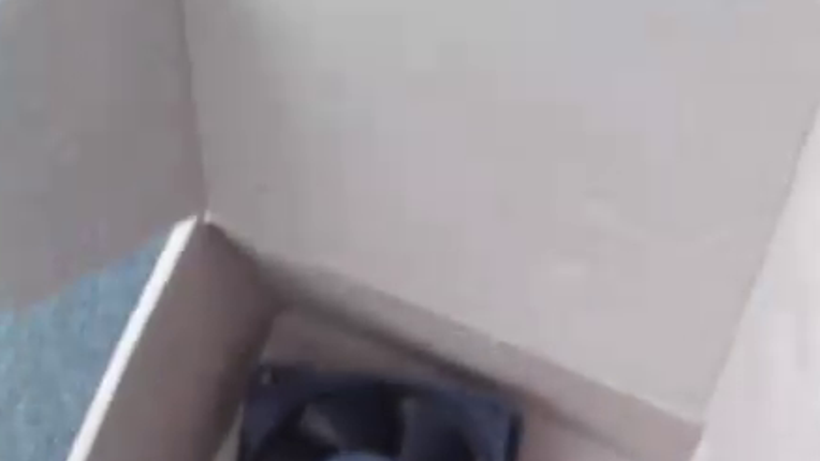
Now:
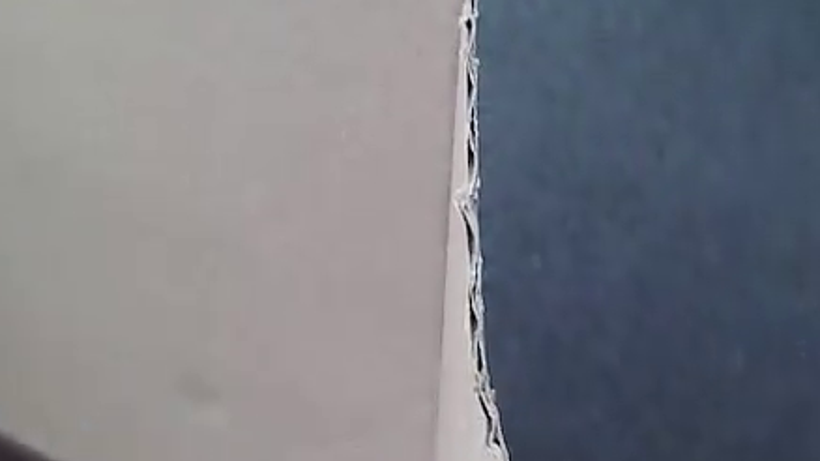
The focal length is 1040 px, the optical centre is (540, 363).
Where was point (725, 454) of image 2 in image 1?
out of view
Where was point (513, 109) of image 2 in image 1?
hidden
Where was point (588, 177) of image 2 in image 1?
hidden
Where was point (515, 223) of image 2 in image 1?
hidden
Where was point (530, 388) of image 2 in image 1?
hidden
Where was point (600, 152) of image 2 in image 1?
hidden
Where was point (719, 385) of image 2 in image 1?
out of view
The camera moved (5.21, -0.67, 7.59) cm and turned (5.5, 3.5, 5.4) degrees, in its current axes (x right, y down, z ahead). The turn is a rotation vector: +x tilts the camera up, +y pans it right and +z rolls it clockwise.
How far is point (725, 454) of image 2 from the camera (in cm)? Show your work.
Match in image 1: out of view, so can't triangulate
Depth by eye ≈ 29.6 cm
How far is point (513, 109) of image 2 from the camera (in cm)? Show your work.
Match in image 1: hidden, so can't triangulate
Depth by eye ≈ 34.1 cm
